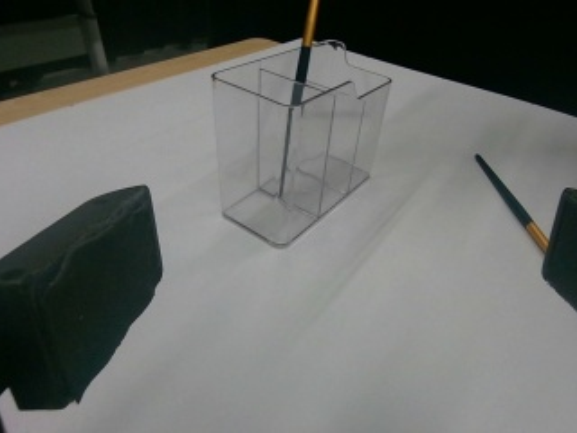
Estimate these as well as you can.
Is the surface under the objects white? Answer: Yes, the objects are resting on a white surface.
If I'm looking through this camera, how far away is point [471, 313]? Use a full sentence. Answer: The photo places point [471, 313] at a depth of 0.227 m.
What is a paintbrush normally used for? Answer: Applying paint.
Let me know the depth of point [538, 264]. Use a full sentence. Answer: The depth at point [538, 264] is 0.263 m.
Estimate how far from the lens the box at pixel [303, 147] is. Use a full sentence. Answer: The estimated depth of the box at pixel [303, 147] from the camera is 0.227 m.
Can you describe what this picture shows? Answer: A clear divided holder with a brush-like stick standing in it sits on a white surface, with a similar stick lying to the right and dark gripper fingers at the edges.
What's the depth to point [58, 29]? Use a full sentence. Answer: The camera is separated from point [58, 29] by 1.737 m.
